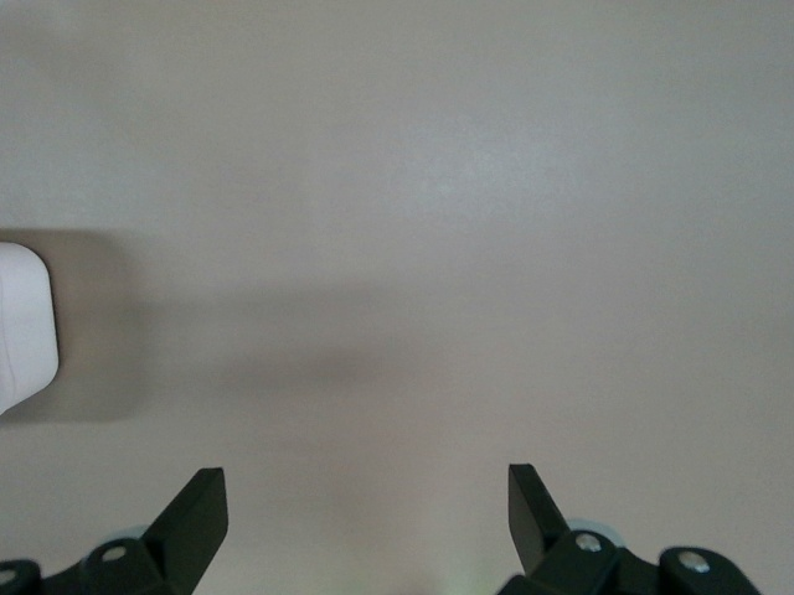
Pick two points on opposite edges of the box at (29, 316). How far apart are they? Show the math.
Physical size ≈ 18.0 cm
Opposite edges: (29, 249), (29, 397)
Size in pixels = 397 − 249 = 148 px
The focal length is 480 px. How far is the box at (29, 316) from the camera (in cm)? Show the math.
Depth = focal length × physical size / size in pixels = 480 × 18.0 / 148 = 58.4 cm
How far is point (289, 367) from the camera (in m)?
0.635
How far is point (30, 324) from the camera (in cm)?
56.0
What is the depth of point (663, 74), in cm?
56.5
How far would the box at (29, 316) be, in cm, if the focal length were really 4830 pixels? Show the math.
Depth = focal length × physical size / size in pixels = 4830 × 18.0 / 148 = 587.4 cm
